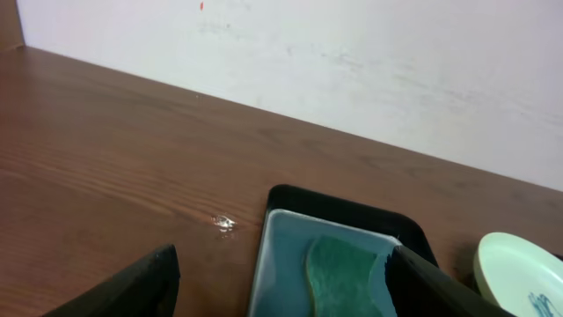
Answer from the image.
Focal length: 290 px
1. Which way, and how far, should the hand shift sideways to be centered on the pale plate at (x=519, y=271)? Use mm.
right 288 mm
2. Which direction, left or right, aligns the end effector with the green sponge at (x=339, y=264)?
right
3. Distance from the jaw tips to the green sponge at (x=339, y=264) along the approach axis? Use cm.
approximately 13.5 cm
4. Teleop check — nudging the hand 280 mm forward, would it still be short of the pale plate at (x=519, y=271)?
no
